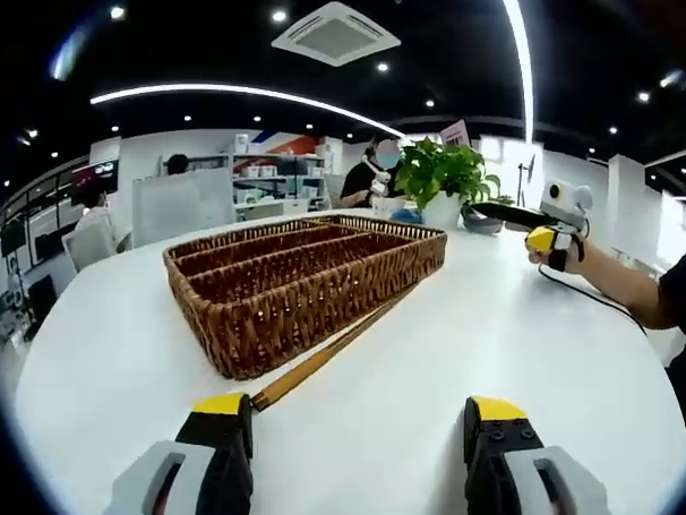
### What's the range from the camera to pixel (246, 151)? Report lengths in millimetres.
3826

### Which has the larger distance to the camera, pixel (434, 437) or pixel (357, 230)?
pixel (357, 230)

### Pick the farther one: pixel (354, 87) or pixel (173, 300).
pixel (354, 87)

### Estimate how far from the lens pixel (193, 136) is. Report lengths in millimetres.
3340

### Quick one: depth of pixel (491, 230)? Report lengths in millimetres.
674

